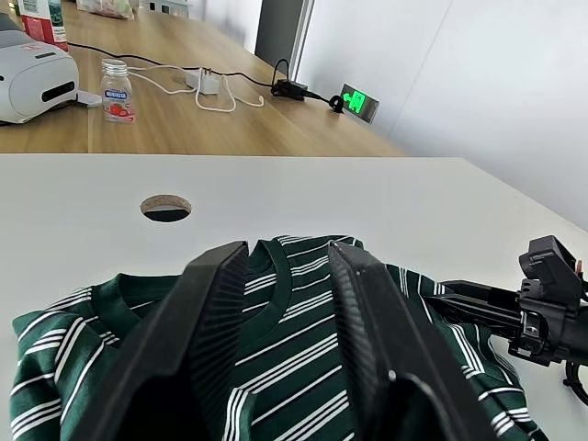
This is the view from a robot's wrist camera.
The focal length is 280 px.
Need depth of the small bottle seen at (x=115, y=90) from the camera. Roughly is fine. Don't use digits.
thirty-nine centimetres
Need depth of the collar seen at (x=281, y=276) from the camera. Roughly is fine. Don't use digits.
twenty-six centimetres
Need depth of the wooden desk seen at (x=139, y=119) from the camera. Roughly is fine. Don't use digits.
forty-four centimetres
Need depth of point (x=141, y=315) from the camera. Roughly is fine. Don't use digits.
twenty centimetres
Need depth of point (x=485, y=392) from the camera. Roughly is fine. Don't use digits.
twenty-two centimetres
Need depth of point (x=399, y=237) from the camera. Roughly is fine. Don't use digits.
thirty-seven centimetres
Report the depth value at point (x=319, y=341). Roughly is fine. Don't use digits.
twenty-two centimetres
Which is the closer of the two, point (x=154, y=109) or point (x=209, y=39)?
point (x=154, y=109)
